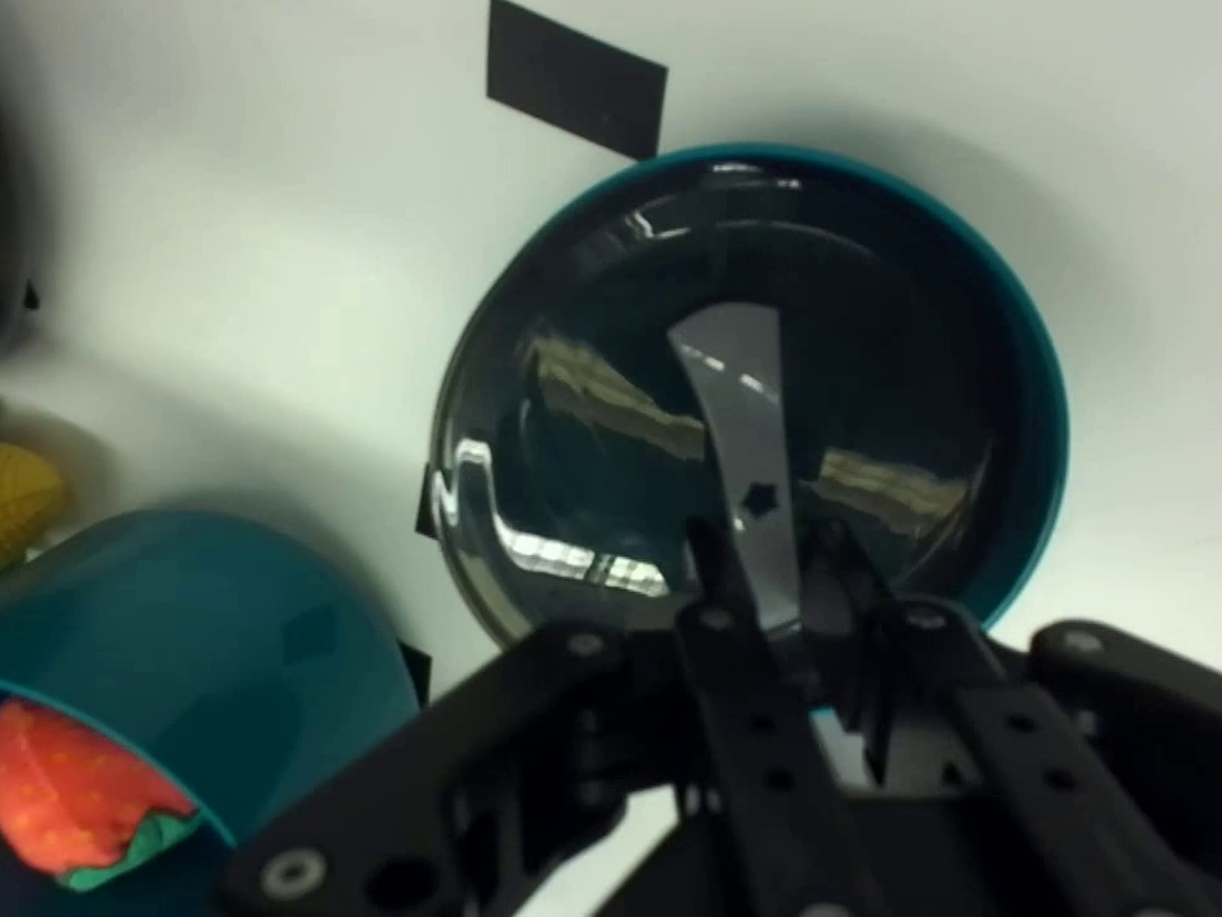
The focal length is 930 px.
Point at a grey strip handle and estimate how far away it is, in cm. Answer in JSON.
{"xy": [745, 408], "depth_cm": 16.3}
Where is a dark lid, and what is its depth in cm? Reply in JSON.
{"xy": [618, 497], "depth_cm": 17.7}
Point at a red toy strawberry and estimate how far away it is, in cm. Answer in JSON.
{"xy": [75, 791], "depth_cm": 21.4}
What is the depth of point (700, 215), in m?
0.159
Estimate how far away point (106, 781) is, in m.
0.218
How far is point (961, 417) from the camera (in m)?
0.164
